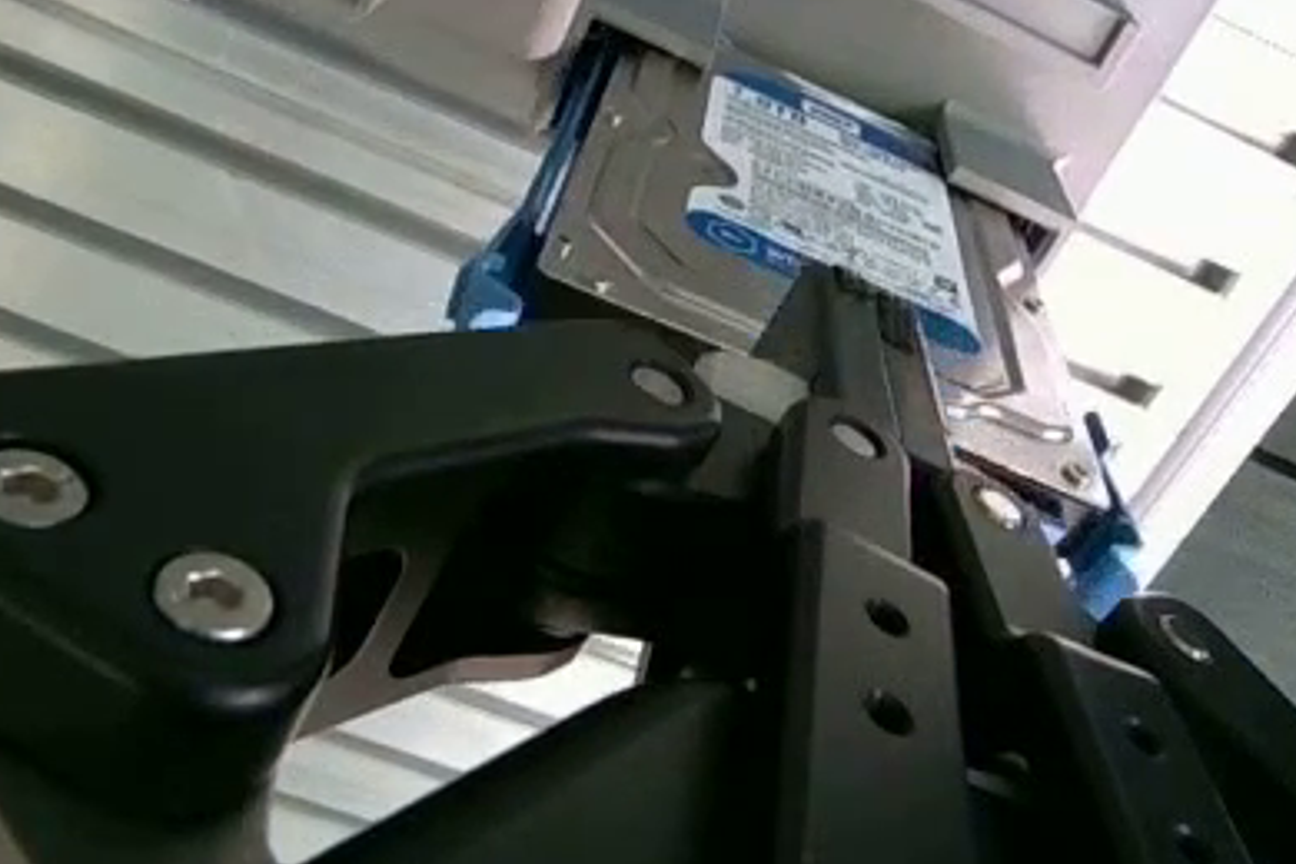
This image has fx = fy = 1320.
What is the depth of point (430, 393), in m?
0.10
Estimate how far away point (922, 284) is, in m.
0.25
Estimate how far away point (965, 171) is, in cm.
30.0
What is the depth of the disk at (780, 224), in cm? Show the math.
Actual span: about 9.8 cm
Endpoints: (586, 140), (1056, 343)
Span in the image = sqrt((1056 - 586)^2 + (343 - 140)^2) = 512 px
Distance from the camera = focal length * actual span / span in the image = 1320 * 9.8 / 512 = 25.3 cm
